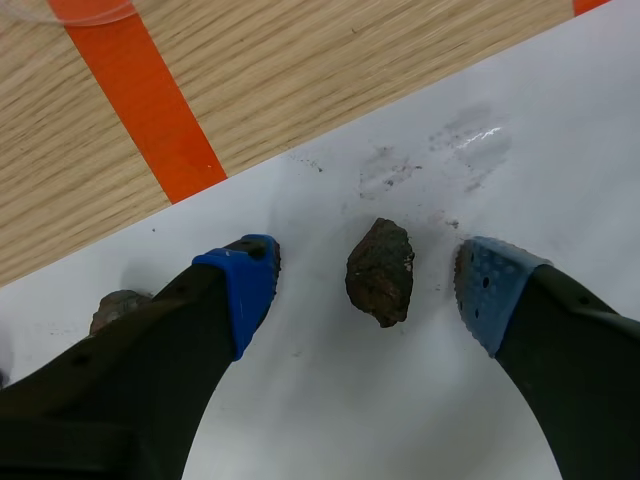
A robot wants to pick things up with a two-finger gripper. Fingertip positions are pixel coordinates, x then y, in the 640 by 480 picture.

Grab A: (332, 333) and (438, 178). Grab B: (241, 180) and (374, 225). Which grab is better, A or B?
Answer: A

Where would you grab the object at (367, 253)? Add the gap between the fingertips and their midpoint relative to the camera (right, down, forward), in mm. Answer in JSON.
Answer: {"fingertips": [[311, 245], [439, 281]], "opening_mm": 39, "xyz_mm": [15, 5, 116]}

